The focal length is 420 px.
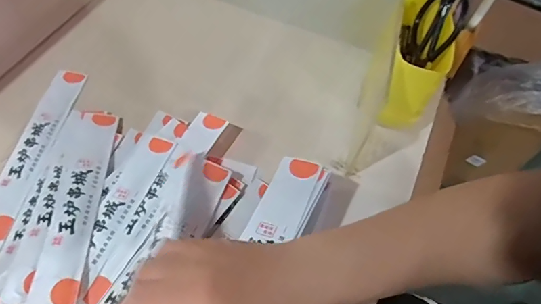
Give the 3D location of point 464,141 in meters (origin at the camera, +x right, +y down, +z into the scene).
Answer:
(0.472, -0.025, 1.052)

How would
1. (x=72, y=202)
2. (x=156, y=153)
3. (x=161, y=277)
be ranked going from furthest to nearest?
(x=156, y=153), (x=72, y=202), (x=161, y=277)

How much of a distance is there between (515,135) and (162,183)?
870 millimetres

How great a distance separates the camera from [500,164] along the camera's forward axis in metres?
1.09

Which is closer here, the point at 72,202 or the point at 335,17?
the point at 72,202

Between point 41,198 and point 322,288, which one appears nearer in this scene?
point 322,288

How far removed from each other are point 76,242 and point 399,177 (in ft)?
1.31

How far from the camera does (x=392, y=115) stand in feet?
1.80

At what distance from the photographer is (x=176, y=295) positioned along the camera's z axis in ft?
0.88

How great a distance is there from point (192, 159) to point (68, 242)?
0.16m

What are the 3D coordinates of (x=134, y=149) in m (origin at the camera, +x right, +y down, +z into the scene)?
(-0.174, -0.003, 0.532)

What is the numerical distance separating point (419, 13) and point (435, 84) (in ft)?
0.49

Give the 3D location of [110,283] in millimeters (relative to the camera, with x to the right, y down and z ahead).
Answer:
(-167, 137, 428)

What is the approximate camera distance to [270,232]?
0.40 meters

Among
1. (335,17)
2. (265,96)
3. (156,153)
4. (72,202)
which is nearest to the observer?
(72,202)

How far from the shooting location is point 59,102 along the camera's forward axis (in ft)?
1.92

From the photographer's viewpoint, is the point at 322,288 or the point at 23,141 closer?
the point at 322,288

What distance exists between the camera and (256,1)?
752 millimetres

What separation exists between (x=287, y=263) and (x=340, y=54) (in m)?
0.50

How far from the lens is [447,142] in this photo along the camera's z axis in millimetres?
921

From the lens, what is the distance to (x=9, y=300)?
398mm

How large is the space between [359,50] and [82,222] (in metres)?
0.49

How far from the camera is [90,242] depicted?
17.52 inches
